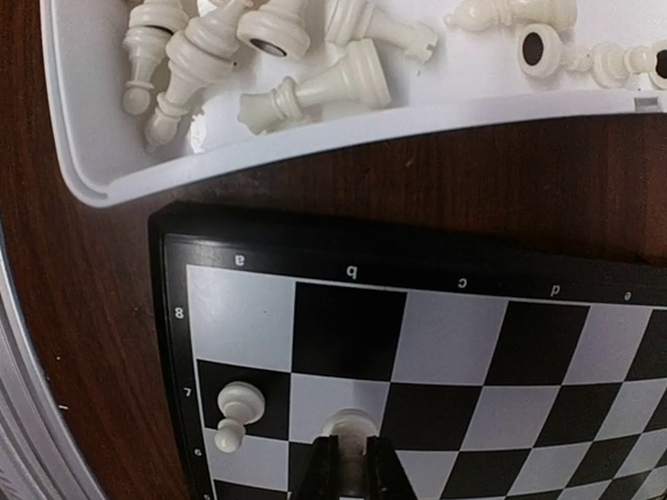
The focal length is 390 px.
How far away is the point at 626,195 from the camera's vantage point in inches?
4.35

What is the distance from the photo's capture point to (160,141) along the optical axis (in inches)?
4.04

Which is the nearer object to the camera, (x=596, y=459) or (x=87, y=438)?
(x=596, y=459)

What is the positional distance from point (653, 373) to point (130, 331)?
0.689ft

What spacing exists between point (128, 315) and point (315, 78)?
10.8cm

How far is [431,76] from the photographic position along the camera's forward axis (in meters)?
0.101

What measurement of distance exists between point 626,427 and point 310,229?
15.7cm

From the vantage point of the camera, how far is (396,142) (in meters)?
0.111

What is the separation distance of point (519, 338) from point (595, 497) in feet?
0.414

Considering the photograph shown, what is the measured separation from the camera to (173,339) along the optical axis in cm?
11.6

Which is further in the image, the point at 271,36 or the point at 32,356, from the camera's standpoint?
the point at 32,356

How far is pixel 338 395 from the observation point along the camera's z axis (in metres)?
0.119

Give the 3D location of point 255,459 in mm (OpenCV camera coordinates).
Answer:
(-30, 79, 131)

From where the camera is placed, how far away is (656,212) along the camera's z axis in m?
0.111

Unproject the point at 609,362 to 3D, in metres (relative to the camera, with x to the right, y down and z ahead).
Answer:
(0.100, 0.041, 0.112)

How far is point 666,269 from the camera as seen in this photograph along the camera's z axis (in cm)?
10.2

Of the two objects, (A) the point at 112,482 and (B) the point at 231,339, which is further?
(A) the point at 112,482

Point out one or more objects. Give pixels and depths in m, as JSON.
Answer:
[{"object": "board", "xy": [524, 342], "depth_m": 0.111}]
